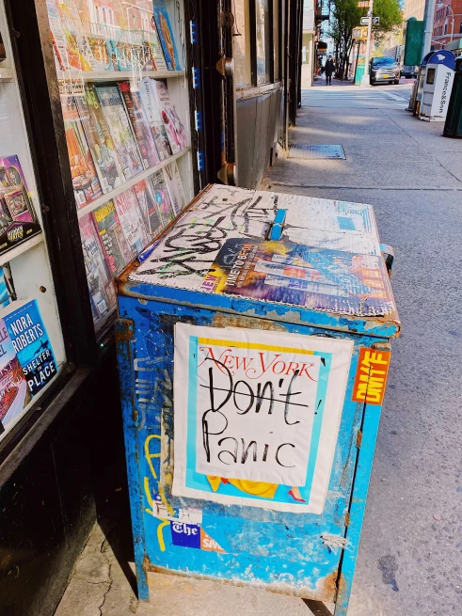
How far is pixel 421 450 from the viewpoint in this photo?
246cm

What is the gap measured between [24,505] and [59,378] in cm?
45

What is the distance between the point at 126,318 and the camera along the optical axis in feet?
4.54

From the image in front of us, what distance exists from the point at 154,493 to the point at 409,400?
67.9 inches

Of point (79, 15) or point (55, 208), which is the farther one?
point (79, 15)

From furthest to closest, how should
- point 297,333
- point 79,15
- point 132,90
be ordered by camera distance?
point 132,90
point 79,15
point 297,333

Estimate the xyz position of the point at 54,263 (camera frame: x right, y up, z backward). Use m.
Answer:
(-0.59, 0.15, -1.75)

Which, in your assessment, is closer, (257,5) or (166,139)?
(166,139)

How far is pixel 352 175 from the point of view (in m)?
7.49

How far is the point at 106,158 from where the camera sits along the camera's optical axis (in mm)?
2350

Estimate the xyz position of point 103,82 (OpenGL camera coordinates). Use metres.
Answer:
(-0.58, 1.04, -2.41)

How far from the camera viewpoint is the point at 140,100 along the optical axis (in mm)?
2755

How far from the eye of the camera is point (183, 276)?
1.36 m

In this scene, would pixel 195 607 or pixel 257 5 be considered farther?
pixel 257 5

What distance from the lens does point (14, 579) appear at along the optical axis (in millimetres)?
1480

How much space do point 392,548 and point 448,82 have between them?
12830 mm

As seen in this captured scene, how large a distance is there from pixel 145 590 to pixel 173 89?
2.70 m

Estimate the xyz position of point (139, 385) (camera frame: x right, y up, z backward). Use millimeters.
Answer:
(-256, -217, -1463)

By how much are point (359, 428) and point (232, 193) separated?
3.50 feet

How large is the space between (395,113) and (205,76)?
45.3ft

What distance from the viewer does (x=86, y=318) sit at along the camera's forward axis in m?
1.85

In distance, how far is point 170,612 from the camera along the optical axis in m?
1.74

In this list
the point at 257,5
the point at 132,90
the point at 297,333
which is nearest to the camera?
the point at 297,333
